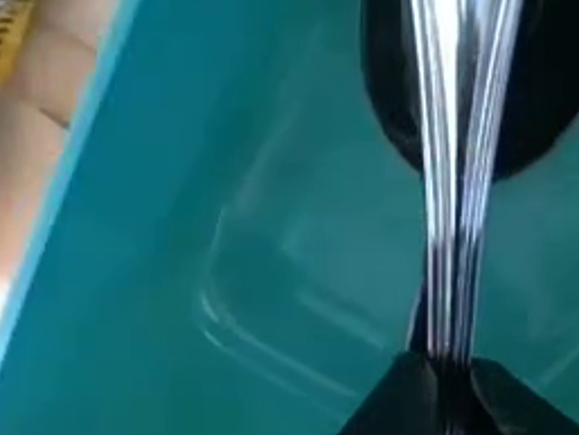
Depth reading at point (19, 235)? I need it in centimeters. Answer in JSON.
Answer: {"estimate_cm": 18.1}
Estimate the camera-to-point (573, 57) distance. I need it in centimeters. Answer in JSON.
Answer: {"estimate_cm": 12.1}
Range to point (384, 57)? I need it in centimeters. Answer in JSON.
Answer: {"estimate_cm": 13.0}
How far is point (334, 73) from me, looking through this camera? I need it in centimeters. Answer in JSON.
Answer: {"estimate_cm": 14.2}
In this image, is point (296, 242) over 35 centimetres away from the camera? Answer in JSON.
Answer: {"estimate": false}
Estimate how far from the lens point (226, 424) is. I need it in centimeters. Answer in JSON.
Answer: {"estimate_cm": 15.4}
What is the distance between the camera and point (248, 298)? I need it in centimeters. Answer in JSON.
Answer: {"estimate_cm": 16.3}
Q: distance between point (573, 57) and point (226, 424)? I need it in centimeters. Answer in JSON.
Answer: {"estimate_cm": 9.9}
